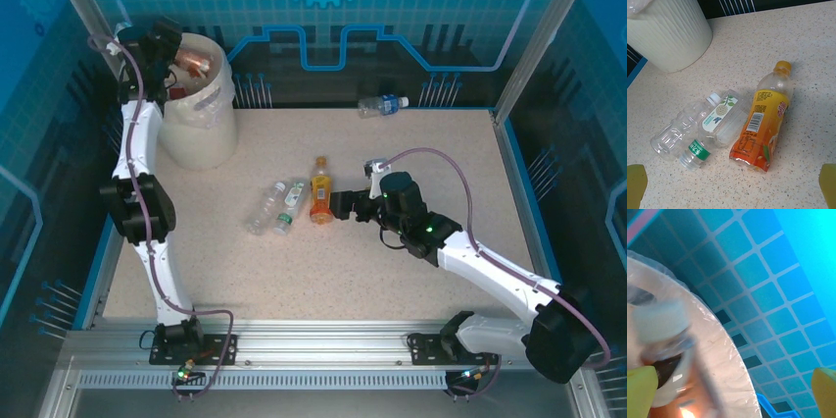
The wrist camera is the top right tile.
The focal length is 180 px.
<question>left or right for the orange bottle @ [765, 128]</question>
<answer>right</answer>
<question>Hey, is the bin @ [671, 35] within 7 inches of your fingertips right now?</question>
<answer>nope</answer>
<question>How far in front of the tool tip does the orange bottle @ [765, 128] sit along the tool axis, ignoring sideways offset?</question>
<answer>0.150 metres</answer>
